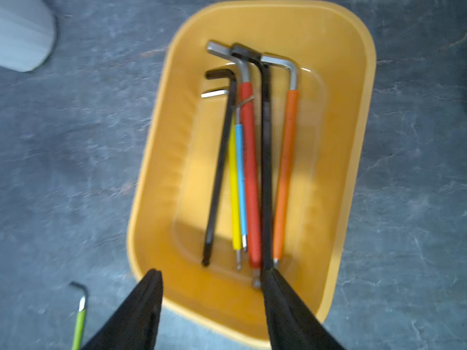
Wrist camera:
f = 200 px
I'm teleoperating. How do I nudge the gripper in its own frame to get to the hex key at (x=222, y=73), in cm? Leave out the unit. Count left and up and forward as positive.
[-1.2, 8.1, 17.0]
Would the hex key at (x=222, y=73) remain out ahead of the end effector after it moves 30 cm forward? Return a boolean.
false
